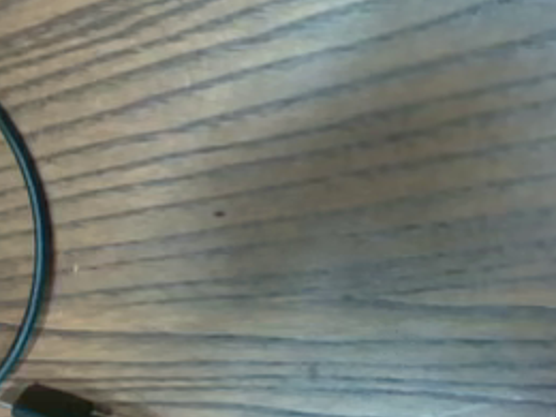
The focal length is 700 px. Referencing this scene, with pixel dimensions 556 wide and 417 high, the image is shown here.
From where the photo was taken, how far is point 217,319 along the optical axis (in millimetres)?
209

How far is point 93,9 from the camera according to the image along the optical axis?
7.80 inches

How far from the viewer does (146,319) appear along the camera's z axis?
0.21m

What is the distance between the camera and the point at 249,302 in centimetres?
20.6

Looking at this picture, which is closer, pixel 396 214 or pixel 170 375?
pixel 396 214

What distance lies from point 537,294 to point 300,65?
0.09m

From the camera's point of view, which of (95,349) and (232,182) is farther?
(95,349)

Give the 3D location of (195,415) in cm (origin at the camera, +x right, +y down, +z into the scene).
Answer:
(-2.6, 6.3, 21.7)

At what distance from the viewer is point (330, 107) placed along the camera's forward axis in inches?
7.45

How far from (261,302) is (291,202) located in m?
0.03

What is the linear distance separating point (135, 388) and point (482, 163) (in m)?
0.12

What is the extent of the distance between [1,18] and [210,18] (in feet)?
0.22

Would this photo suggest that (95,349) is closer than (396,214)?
No

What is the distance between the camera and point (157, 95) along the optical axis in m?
0.20

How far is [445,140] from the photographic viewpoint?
7.26 inches

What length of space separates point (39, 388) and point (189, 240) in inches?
2.95

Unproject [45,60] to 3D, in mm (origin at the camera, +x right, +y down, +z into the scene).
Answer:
(-71, -45, 204)

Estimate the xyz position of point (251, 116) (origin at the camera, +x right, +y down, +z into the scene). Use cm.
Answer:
(-0.8, -2.6, 19.4)

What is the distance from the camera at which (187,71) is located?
0.20 m

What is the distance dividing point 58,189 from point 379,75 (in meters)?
0.10

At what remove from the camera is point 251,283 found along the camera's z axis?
204mm
